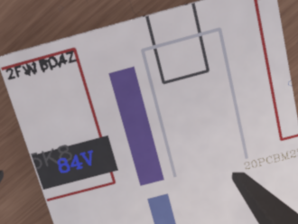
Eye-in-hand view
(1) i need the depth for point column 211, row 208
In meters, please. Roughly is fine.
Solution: It's about 0.20 m away.
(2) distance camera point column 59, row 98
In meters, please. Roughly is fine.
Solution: Looks like 0.17 m.
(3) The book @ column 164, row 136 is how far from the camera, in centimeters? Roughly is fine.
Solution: Maybe 19 cm.
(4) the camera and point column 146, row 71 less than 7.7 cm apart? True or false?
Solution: false
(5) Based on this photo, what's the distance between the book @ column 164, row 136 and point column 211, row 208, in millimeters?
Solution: Estimated: 55 mm.
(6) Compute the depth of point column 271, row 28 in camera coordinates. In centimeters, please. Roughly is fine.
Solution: Depth: 17 cm.
